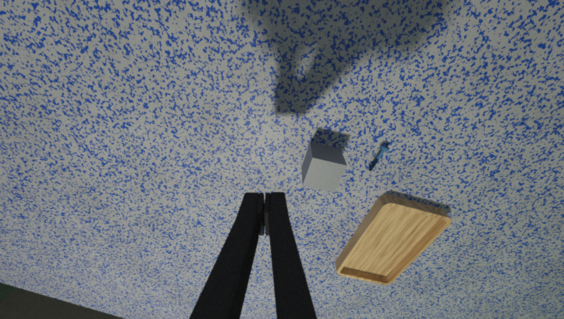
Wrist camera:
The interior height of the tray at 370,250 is 0.8cm.
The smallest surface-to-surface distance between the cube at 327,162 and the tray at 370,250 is 5.7cm.
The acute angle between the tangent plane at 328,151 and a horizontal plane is 90°.
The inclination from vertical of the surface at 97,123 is 90°.
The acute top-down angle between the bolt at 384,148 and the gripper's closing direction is 71°.
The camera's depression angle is 59°.
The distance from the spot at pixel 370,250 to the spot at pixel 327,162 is 14.6cm.
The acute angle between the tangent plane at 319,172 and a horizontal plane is 0°.
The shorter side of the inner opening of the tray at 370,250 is 6.3cm.
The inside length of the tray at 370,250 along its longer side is 11.2cm.
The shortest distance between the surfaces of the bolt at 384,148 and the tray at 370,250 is 3.5cm.
